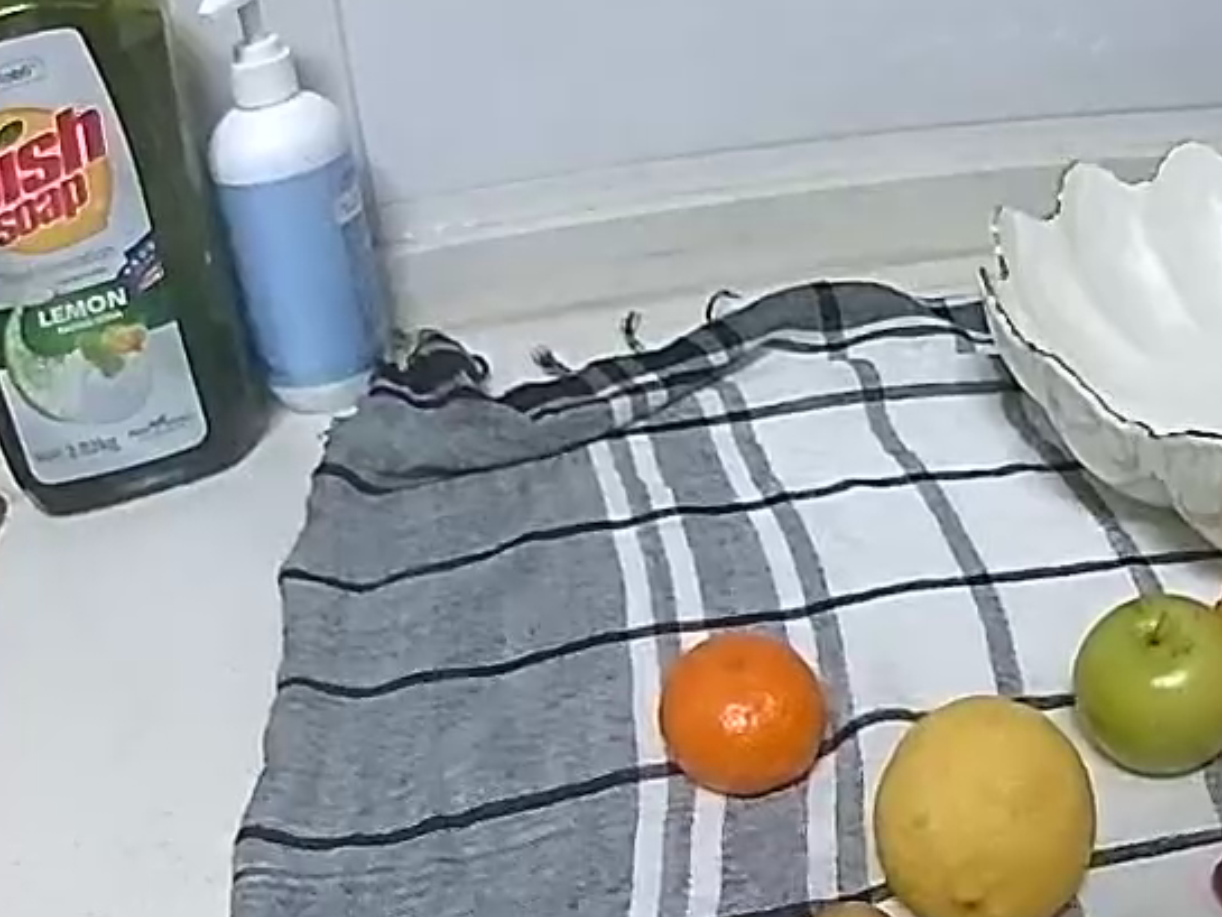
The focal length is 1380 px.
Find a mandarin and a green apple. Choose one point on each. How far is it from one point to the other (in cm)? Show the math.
Mandarin: pixel (741, 707), depth ≈ 36.5 cm
Green apple: pixel (1160, 675), depth ≈ 35.7 cm
Offset across the image ≈ 11.2 cm
Depth offset = 36.5 - 35.7 = 0.8 cm
Straight-line distance = √(offset across the image² + depth offset²) = √(11.2² + 0.8²) = 11.2 cm
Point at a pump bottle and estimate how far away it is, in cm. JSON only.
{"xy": [288, 234], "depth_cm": 51.5}
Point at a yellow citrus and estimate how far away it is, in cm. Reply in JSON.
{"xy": [980, 812], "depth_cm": 31.1}
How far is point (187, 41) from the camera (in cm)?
50.6
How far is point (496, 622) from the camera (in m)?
0.448
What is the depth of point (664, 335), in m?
0.605
